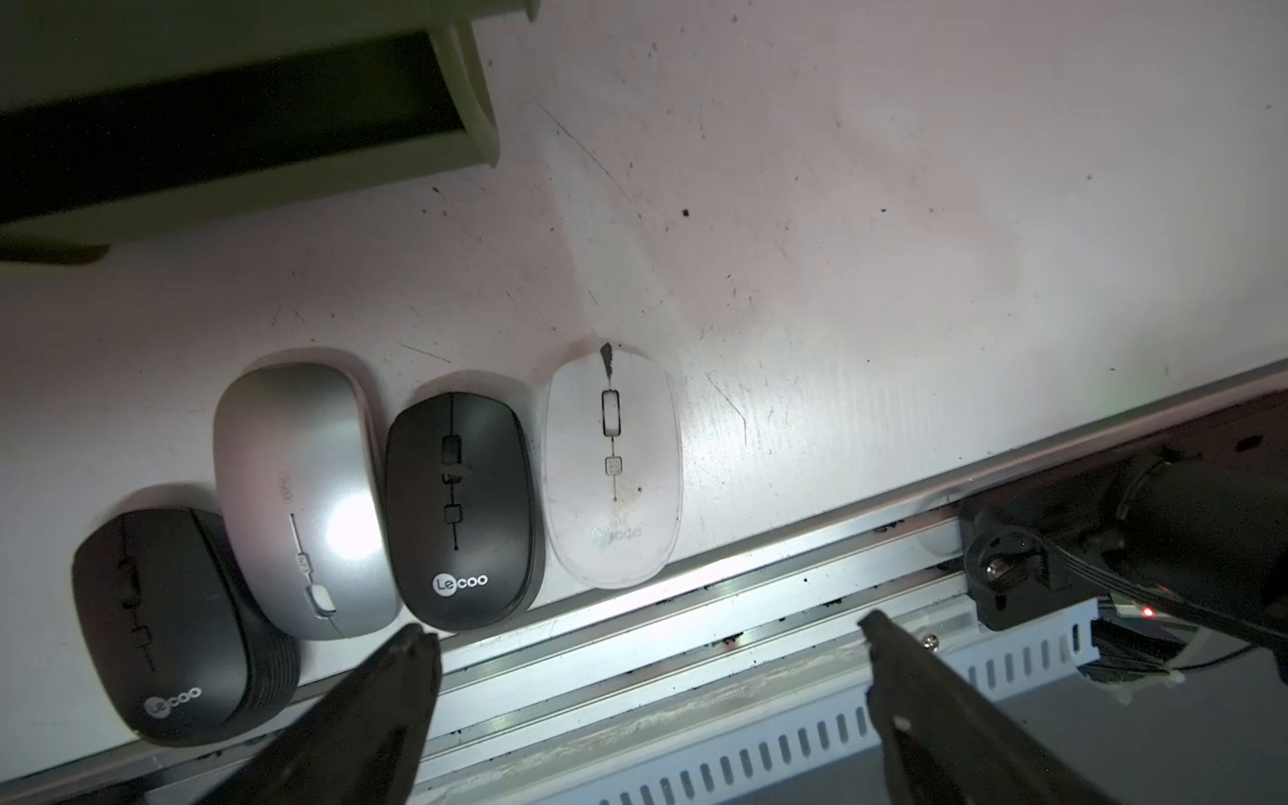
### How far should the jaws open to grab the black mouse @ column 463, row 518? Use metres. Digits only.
0.058

